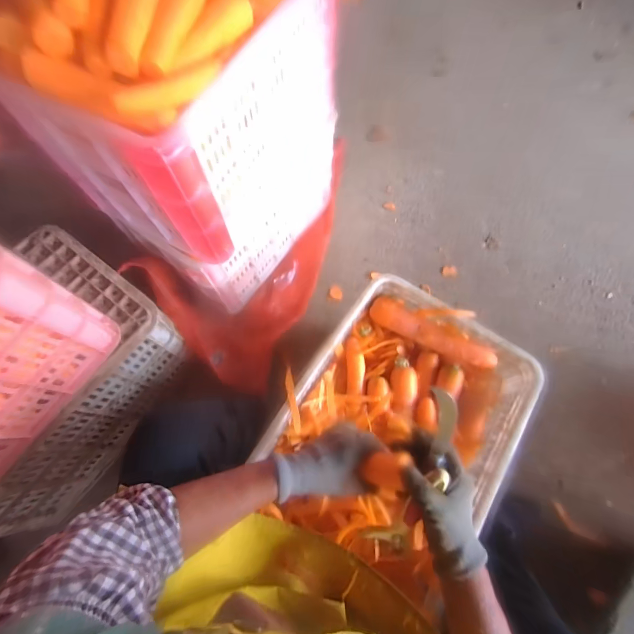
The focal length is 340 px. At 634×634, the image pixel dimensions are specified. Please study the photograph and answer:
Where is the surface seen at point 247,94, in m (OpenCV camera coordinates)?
(-0.098, -0.313, 0.479)

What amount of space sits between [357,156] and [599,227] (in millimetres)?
755

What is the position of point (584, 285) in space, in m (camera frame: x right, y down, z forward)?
(0.767, -0.091, 0.974)

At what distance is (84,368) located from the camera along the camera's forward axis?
552mm

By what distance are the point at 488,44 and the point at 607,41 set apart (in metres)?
0.423

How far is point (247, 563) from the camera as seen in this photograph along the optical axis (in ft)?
1.353

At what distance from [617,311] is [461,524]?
0.886 m

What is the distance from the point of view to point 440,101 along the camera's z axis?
1.146m

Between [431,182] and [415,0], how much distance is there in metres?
1.448

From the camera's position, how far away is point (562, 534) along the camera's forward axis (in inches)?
29.25

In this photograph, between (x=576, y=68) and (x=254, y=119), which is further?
(x=576, y=68)

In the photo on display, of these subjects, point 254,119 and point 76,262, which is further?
point 76,262

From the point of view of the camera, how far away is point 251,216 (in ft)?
2.306

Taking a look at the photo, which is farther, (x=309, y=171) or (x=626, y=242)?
(x=626, y=242)

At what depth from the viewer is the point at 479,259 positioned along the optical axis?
3.230 ft

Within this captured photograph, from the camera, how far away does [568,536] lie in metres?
0.740

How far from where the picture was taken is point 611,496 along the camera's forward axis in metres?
0.760

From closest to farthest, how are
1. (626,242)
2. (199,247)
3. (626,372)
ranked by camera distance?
(199,247) < (626,372) < (626,242)

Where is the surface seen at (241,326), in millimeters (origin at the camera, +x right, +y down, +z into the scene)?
(-187, 24, 843)

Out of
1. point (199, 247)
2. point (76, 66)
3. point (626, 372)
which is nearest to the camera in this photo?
point (76, 66)

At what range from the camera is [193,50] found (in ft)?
1.307

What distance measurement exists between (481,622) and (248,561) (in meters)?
0.257

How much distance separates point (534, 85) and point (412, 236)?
662mm
